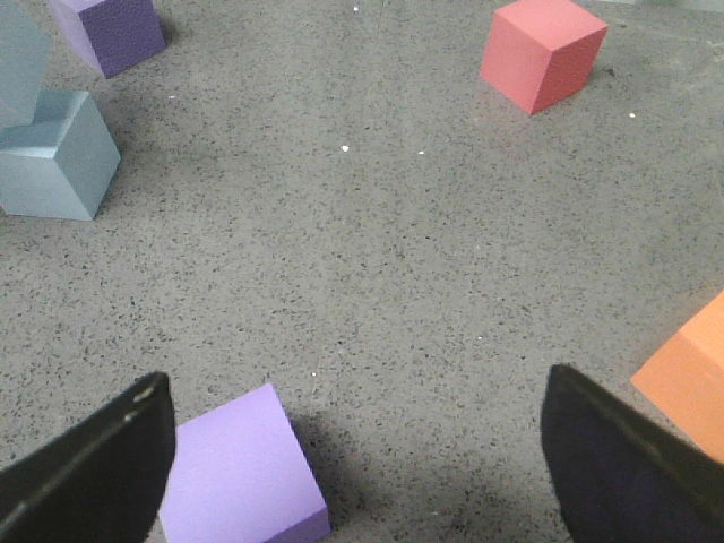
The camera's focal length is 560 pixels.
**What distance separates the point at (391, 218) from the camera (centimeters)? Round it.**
Maybe 39cm.

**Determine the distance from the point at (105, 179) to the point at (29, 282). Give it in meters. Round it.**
It's about 0.09m.

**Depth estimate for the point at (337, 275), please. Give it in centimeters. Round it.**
Roughly 36cm from the viewpoint.

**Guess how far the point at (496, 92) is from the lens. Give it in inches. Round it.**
Maybe 18in.

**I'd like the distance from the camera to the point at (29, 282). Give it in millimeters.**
Roughly 352mm.

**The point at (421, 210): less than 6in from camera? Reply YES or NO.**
NO

